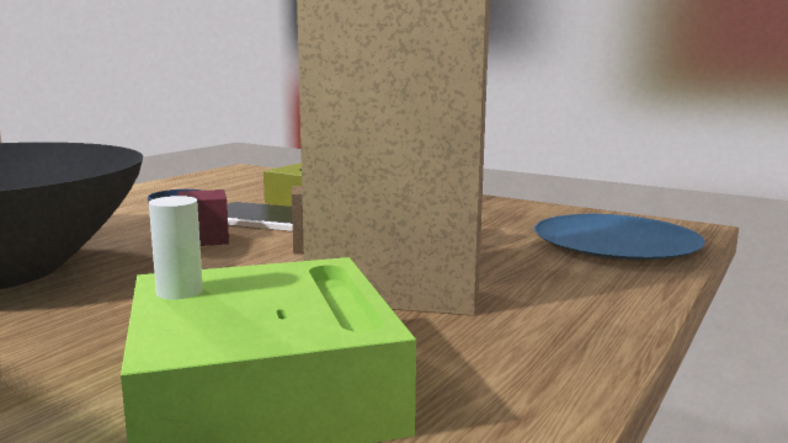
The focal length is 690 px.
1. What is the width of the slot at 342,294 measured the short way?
2 cm
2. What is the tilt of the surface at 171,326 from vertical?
90°
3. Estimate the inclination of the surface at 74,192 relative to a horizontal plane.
71°
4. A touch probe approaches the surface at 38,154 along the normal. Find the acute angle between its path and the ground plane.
22°
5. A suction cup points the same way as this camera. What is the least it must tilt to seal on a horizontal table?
76°
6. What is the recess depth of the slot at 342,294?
1 cm
